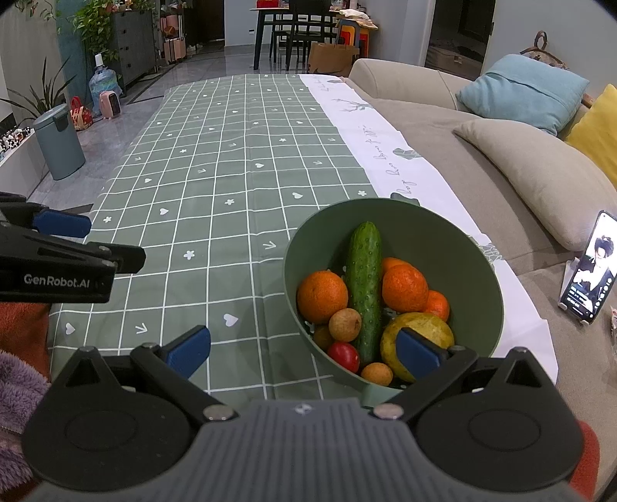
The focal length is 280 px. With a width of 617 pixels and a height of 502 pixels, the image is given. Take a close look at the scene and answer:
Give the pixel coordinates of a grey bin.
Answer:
(60, 143)

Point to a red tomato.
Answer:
(344,356)

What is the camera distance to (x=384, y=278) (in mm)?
258

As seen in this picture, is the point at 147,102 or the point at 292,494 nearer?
the point at 292,494

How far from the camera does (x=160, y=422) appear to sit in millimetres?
48

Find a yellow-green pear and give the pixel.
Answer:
[424, 328]

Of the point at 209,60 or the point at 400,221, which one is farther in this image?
the point at 209,60

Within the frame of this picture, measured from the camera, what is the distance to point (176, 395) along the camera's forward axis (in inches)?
2.38

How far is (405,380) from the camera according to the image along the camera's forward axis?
21.2 centimetres

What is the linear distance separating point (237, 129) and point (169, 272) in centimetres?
39.3

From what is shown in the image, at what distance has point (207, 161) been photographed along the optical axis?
0.474 meters

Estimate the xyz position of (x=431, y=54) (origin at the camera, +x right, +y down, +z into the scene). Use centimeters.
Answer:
(150.4, -243.3, 252.0)

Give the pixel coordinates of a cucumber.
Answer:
(363, 286)

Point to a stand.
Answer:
(568,278)

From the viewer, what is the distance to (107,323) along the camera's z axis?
259 mm

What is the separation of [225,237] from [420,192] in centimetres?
31.8

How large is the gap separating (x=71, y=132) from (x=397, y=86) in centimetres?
167.7

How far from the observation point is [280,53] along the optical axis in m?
3.175

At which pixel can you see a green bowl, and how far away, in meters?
(444, 232), 0.275 meters

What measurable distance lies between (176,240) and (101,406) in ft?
1.064

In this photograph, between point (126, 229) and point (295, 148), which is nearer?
point (126, 229)

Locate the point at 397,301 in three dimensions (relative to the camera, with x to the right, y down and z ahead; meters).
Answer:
(0.082, 0.036, 0.243)

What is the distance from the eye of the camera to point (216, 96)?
73.1cm
